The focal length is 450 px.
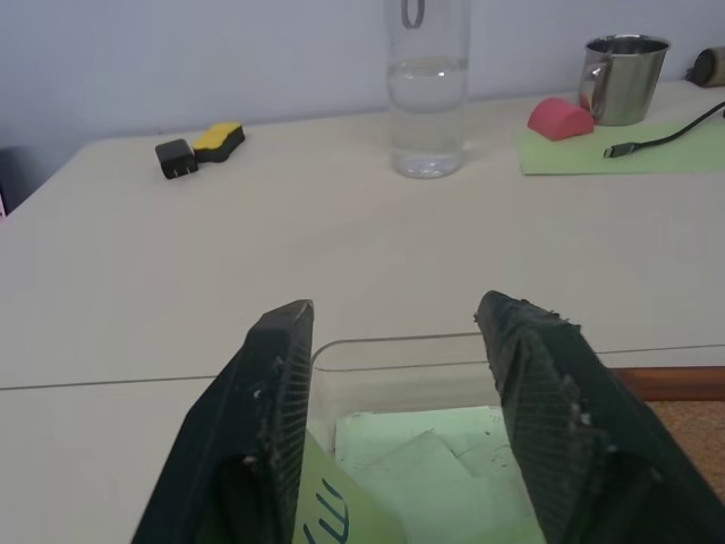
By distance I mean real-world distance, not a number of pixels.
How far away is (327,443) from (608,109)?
46.3cm

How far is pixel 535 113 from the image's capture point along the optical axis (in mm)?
497

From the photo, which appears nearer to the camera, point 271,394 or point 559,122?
point 271,394

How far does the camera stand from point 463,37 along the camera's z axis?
37.1 cm

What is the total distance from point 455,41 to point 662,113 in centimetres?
29.8

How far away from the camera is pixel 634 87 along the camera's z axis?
1.495 feet

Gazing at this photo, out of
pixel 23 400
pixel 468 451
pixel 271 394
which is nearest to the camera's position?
pixel 271 394

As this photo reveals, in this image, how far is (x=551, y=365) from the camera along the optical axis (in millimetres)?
67

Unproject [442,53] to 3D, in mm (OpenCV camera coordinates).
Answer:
(67, -184, 366)

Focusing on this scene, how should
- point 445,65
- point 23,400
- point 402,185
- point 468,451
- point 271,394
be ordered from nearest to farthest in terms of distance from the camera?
point 271,394 < point 468,451 < point 23,400 < point 445,65 < point 402,185

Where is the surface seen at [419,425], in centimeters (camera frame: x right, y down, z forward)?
(2.8, 7.4, 21.8)

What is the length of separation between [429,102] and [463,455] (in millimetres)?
301

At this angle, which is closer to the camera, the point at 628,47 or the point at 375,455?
the point at 375,455

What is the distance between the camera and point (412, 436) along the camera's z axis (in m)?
0.214

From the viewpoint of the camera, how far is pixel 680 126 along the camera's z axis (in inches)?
18.57

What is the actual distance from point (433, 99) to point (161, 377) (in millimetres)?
309

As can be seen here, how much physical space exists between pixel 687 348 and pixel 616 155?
10.01 inches

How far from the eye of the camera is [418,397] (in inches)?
9.37

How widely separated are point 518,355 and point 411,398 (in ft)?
0.547

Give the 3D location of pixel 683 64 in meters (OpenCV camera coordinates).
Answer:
(0.416, -0.273, 0.564)

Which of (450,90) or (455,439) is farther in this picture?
(450,90)

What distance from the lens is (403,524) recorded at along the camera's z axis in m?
0.180

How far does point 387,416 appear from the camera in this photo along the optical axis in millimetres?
226
